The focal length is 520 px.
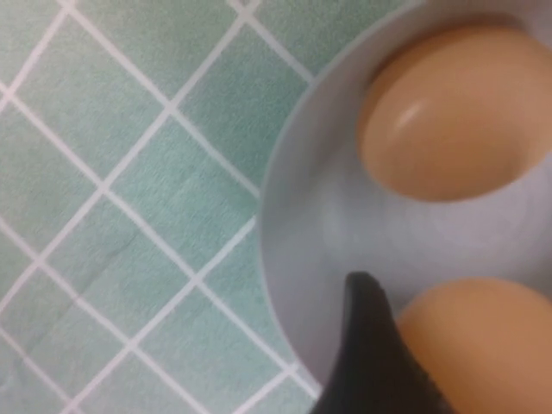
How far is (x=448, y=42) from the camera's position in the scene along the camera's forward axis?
0.420 ft

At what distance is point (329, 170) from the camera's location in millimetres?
168

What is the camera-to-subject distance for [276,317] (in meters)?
0.144

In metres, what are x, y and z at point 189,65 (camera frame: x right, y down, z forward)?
(-0.028, -0.051, 0.182)

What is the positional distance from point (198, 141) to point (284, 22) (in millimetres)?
50

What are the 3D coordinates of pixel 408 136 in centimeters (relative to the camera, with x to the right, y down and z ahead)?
(3.5, -1.9, 13.0)

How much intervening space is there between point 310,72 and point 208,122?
0.040 metres

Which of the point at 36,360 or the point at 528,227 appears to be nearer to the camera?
the point at 528,227

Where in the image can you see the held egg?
[492,345]

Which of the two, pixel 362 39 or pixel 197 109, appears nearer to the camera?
pixel 362 39

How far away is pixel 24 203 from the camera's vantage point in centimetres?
20.9

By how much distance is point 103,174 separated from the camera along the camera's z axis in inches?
7.82

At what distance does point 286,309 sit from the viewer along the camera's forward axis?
0.489 feet

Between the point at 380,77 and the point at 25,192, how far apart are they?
14.7cm

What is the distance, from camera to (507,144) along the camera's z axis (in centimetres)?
12.8

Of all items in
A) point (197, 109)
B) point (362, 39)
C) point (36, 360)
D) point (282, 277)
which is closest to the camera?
point (362, 39)

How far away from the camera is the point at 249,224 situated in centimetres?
19.0

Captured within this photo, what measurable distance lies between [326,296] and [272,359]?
0.154ft
